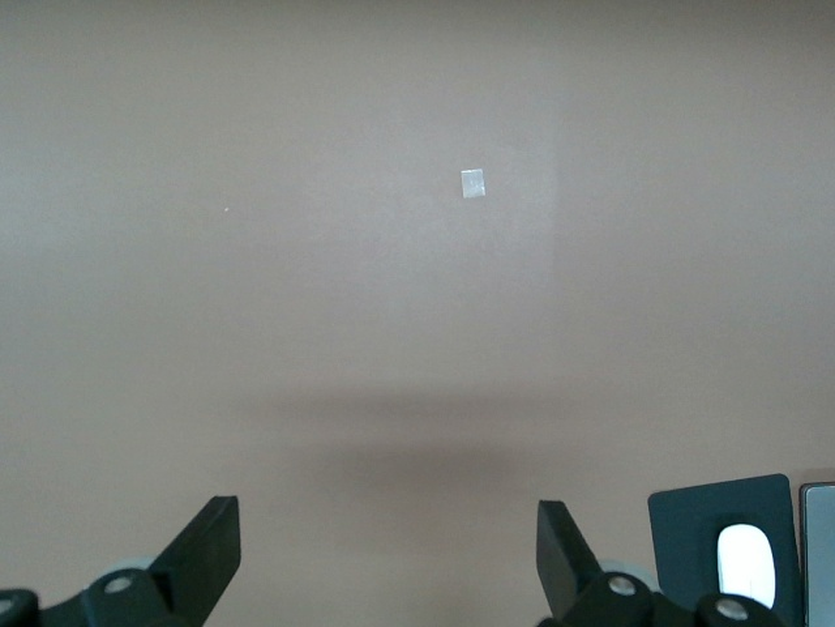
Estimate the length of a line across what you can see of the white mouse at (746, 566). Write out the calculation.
True span ≈ 6.1 cm
Opposite edges: (718, 566), (774, 566)
Span in pixels = 774 - 718 = 56 px
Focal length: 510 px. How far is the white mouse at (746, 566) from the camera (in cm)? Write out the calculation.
Distance from the camera = focal length * true span / span in pixels = 510 * 6.1 / 56 = 55.6 cm
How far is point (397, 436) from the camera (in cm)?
58.4
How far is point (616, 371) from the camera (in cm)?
57.1
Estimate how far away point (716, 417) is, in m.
0.572
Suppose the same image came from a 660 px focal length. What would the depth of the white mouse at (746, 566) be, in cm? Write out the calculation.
Distance from the camera = focal length * true span / span in pixels = 660 * 6.1 / 56 = 71.9 cm
